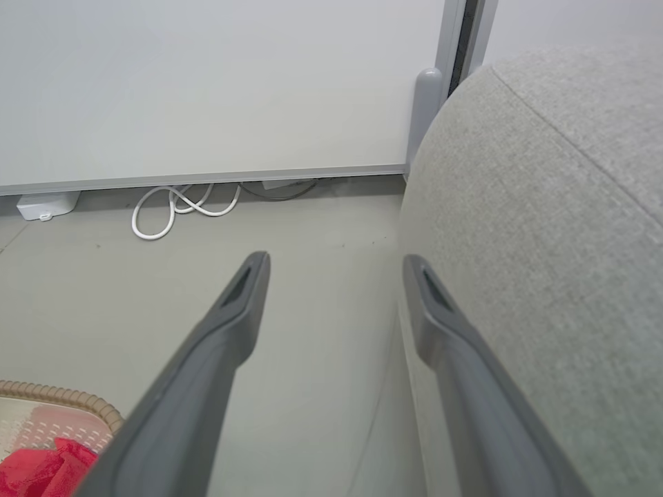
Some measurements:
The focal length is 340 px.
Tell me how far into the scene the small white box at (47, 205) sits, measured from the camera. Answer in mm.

646 mm

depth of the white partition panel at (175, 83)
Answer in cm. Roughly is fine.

50 cm

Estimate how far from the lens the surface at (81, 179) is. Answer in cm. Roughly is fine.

60 cm

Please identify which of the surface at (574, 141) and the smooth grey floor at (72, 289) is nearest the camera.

The surface at (574, 141)

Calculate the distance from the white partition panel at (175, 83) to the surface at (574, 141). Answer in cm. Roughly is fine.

53 cm

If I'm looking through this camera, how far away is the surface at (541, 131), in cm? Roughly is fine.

15 cm

